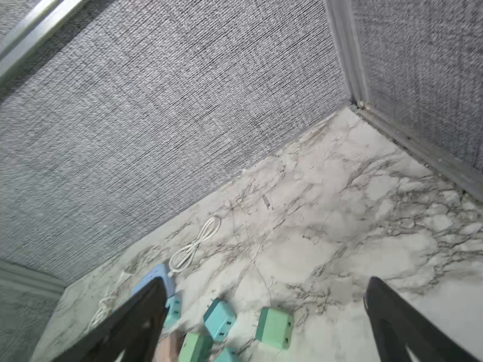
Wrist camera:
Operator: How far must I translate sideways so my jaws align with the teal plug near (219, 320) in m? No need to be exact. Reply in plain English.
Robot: The left/right displacement of the teal plug near (219, 320) relative to the tool tip is 0.08 m to the left.
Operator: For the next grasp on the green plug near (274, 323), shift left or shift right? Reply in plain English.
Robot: With the gripper as reference, the green plug near (274, 323) sits to the right.
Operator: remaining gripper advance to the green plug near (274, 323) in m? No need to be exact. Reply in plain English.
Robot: Moving straight along its axis, the tool tip reaches the level of the green plug near (274, 323) after 0.11 m.
